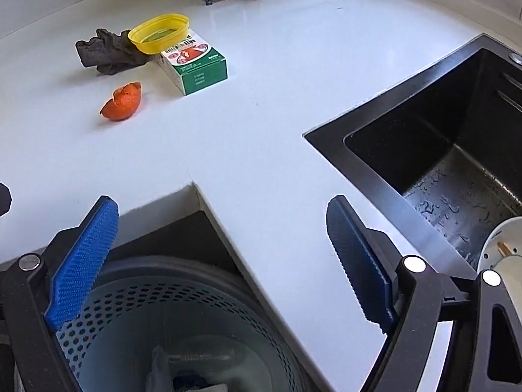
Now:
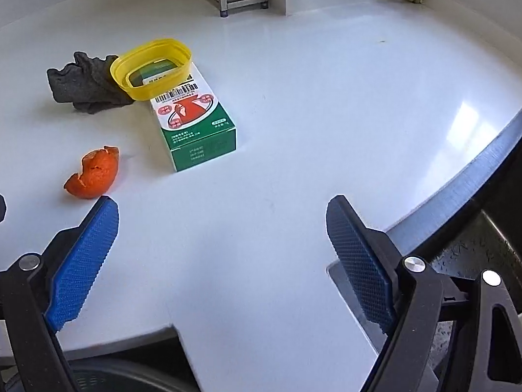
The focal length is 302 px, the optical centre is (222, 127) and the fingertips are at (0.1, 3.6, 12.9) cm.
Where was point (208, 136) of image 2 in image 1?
[206, 65]
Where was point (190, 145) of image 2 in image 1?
[194, 72]
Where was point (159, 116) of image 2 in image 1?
[169, 59]
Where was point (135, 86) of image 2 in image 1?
[148, 46]
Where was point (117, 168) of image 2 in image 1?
[140, 98]
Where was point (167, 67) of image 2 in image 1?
[171, 31]
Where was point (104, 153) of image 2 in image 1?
[130, 86]
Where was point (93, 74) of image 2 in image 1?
[113, 42]
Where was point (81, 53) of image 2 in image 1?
[102, 29]
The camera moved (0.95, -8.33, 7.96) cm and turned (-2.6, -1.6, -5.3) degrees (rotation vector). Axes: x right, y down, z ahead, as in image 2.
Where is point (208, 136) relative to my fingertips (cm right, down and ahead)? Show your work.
In image 1: (206, 65)
Lens distortion: small
Without the rotation = (206, 65) rotated by (2.6, 1.6, 5.3) degrees = (221, 50)
Disparity in y = 50 − 136 = -86 px
Pixels from centre = 50 − 127 = -77 px
Depth = (focal length × move down − pixels from centre × move ahead) ÷ disparity = (302 × (-8.33) − (-77) × 7.96) ÷ (-86) = (-2515.66 − (-612.92)) ÷ (-86) = -1902.74 ÷ (-86) = 22.1 cm
Right of the camera = (x − centre x) × depth ÷ focal length = (208 − 222) × 22.1 ÷ 302 = -1.0 cm
Down from the camera = (y − centre y) × depth ÷ focal length = (136 − 127) × 22.1 ÷ 302 = 0.7 cm
From the fingertips = (right, down, depth) − fingertips = (-1.0, 0.7, 22.1) − (0.1, 3.6, 12.9) = (-1.1, -2.9, 9.2) cm
Between the fingers? no
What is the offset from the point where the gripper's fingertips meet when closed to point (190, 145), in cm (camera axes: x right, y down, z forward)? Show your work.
In image 1: (194, 72)
Lens distortion: small
Without the rotation = (194, 72) rotated by (2.6, 1.6, 5.3) degrees = (208, 56)
Disparity in y = 56 − 145 = -89 px
Pixels from centre = 56 − 127 = -71 px
Depth = (focal length × move down − pixels from centre × move ahead) ÷ disparity = (302 × (-8.33) − (-71) × 7.96) ÷ (-89) = (-2515.66 − (-565.16)) ÷ (-89) = -1950.5 ÷ (-89) = 21.9 cm
Right of the camera = (x − centre x) × depth ÷ focal length = (190 − 222) × 21.9 ÷ 302 = -2.3 cm
Down from the camera = (y − centre y) × depth ÷ focal length = (145 − 127) × 21.9 ÷ 302 = 1.3 cm
From the fingertips = (right, down, depth) − fingertips = (-2.3, 1.3, 21.9) − (0.1, 3.6, 12.9) = (-2.4, -2.3, 9.0) cm
Between the fingers? no
